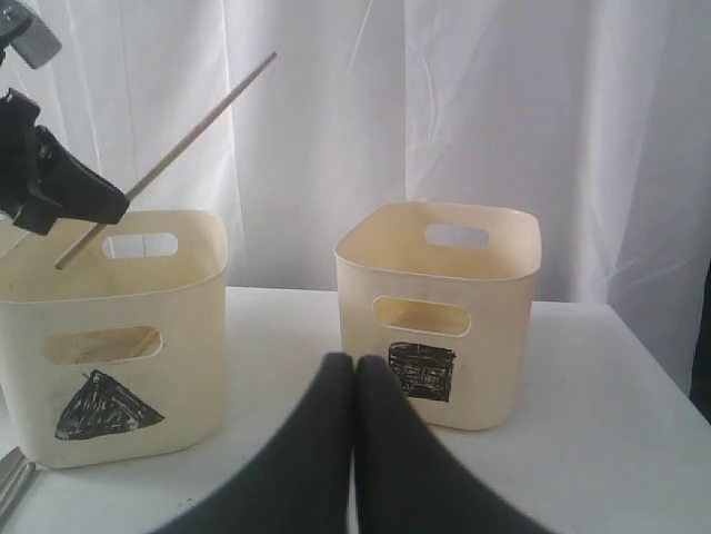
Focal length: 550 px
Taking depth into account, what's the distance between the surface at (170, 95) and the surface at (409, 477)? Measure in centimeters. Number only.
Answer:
80.8
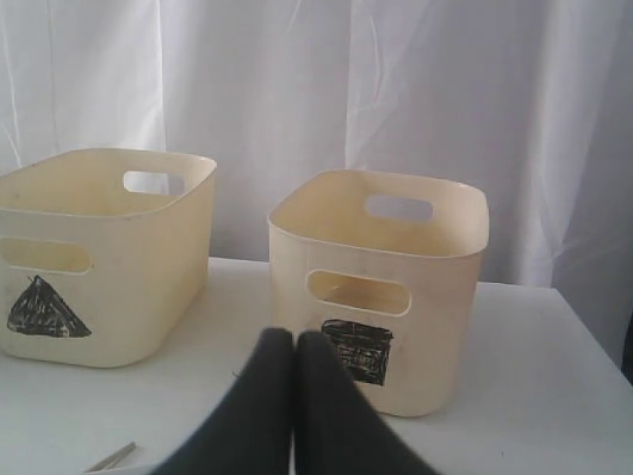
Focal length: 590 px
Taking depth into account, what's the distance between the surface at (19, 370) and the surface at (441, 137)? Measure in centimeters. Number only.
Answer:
44.4
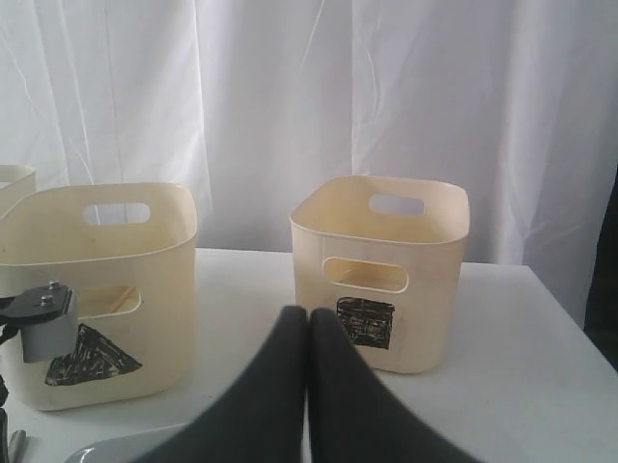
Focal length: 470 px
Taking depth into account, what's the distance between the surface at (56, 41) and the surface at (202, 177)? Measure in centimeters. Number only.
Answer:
26.7
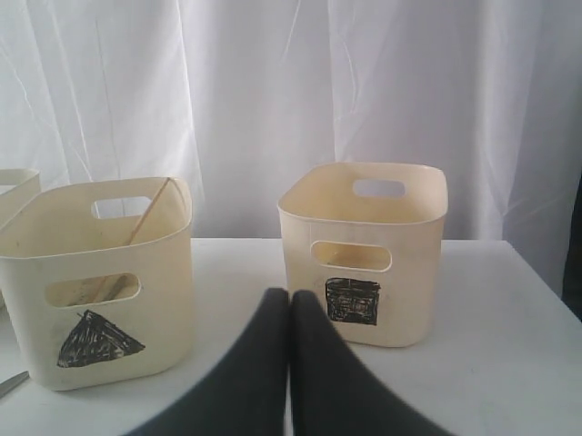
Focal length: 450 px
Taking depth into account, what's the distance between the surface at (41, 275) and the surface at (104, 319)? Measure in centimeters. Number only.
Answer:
6.9
